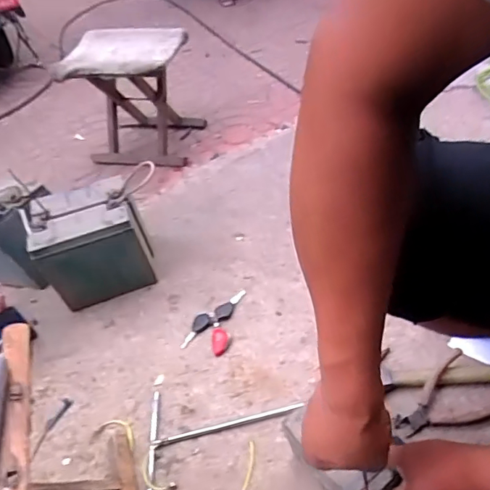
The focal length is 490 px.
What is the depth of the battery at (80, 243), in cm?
95.0
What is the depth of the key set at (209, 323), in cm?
90.7
